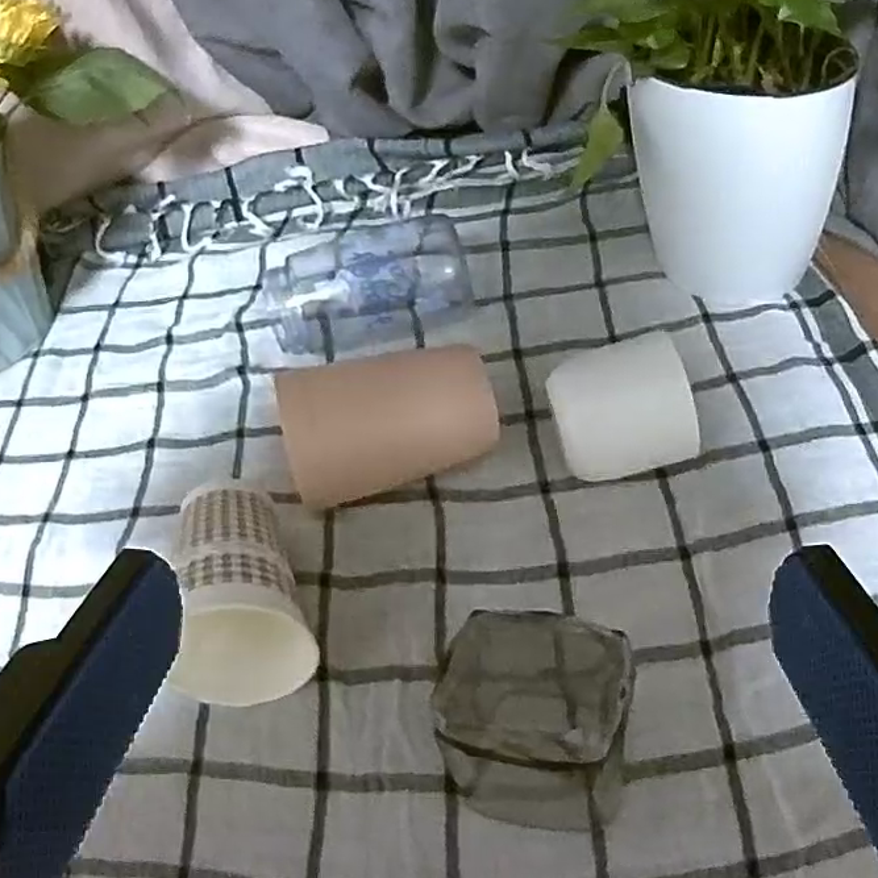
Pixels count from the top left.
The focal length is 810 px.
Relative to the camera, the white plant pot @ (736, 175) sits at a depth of 0.424 m.
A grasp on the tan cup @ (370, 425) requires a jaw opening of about 0.065 m.
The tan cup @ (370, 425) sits 0.384 m from the camera.
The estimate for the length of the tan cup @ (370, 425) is 0.105 m.
